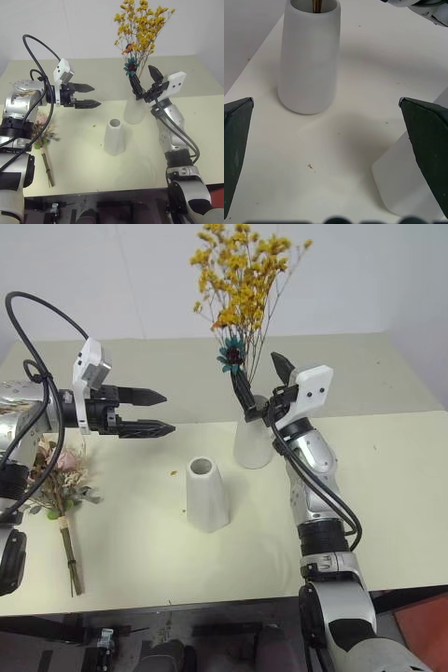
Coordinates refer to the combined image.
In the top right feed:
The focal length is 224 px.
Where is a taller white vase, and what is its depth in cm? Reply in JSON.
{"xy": [309, 54], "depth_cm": 24.0}
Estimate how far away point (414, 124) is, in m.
0.09
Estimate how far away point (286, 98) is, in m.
0.29
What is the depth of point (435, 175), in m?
0.08
